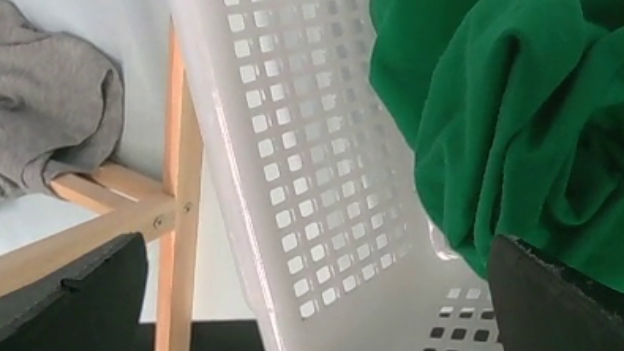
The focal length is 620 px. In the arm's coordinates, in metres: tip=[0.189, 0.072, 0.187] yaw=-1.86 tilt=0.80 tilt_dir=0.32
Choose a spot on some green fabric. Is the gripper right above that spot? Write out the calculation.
Green fabric: at (607, 105)
Where the gripper would land: (425, 172)
Error right in the image ≈ 0.055 m
Error up in the image ≈ 0.029 m
Image right, in the arm's axes = (cos(yaw), sin(yaw)) = (cos(-1.86), sin(-1.86)) = (-0.285, -0.958)
Image up, in the arm's axes = (-sin(yaw), cos(yaw)) = (0.958, -0.285)
Move = error right · image right + error up · image up = 0.055 · (-0.285, -0.958) + 0.029 · (0.958, -0.285) = (0.012, -0.061) m
Goal = tip + move = (0.189, 0.072) + (0.012, -0.061) = (0.201, 0.011) m
Distance to move = √(0.012² + (-0.061)²) = 0.062 m
Lined up (within 0.02 m)? 0.062 ≥ 0.02, so no
